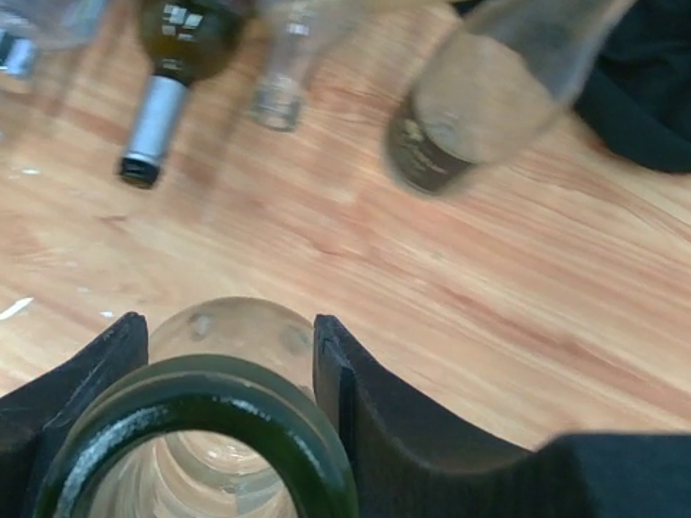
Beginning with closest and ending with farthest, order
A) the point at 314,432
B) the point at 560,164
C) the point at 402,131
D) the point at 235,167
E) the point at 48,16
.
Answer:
the point at 314,432 < the point at 48,16 < the point at 402,131 < the point at 235,167 < the point at 560,164

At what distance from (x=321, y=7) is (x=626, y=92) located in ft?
0.892

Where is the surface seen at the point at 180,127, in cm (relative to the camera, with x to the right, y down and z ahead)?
(-13.0, -10.3, 47.1)

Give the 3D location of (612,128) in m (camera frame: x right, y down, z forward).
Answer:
(0.198, -0.098, 0.495)

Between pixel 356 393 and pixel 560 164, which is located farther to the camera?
pixel 560 164

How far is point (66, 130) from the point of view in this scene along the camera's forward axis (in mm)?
453

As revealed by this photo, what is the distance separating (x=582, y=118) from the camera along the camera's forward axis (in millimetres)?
536

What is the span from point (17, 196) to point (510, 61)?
35.3 centimetres

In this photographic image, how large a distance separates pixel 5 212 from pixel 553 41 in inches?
15.01

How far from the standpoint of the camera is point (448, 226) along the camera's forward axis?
1.641 ft

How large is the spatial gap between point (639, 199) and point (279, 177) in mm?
292

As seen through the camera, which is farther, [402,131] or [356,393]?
[402,131]

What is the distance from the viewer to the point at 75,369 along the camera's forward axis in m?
0.100

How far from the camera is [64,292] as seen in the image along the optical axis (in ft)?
1.422

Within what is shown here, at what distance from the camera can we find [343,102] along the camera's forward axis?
50.0cm

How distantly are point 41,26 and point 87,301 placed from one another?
20.0 cm

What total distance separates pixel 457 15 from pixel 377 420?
1.646 ft

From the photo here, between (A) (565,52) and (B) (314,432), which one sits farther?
(A) (565,52)

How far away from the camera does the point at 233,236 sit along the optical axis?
466 mm

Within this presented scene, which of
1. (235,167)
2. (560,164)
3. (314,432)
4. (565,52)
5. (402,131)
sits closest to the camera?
(314,432)

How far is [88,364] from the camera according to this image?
107mm

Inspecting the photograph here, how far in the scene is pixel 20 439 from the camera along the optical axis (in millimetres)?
71

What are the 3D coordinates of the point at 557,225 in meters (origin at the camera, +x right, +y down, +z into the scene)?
(0.165, -0.027, 0.518)
